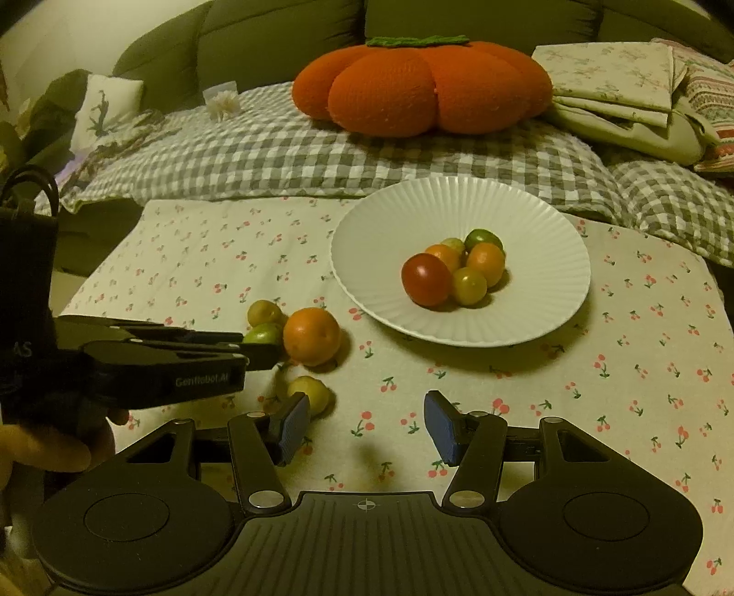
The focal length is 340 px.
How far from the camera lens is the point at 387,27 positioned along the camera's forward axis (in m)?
0.626

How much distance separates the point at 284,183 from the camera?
397mm

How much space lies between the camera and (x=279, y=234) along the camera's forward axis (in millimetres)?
353

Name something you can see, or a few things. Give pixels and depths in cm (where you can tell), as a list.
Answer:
- orange pumpkin cushion (421, 86): 30.0 cm
- white ribbed plate (542, 219): 27.6 cm
- red tomato (425, 279): 22.9 cm
- small yellow fruit (308, 390)
- brownish fruit (264, 313): 25.9 cm

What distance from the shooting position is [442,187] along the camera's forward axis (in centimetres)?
32.5

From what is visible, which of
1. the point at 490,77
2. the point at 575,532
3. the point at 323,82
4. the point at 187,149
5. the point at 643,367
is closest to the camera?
the point at 575,532

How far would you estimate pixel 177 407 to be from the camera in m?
0.234

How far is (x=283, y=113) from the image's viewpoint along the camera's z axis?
0.477 meters

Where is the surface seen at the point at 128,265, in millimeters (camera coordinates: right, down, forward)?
(-326, -72, 380)

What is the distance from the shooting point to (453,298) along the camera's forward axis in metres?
0.243

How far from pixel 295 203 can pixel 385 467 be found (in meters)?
0.321

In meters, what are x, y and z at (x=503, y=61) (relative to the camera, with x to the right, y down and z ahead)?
(0.155, -0.295, 0.290)

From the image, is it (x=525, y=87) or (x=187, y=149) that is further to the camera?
(x=187, y=149)

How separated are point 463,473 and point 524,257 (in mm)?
250

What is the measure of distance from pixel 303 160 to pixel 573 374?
37.4 centimetres

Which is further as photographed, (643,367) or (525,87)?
(525,87)

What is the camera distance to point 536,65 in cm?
32.1

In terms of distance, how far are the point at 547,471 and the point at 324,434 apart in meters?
0.169
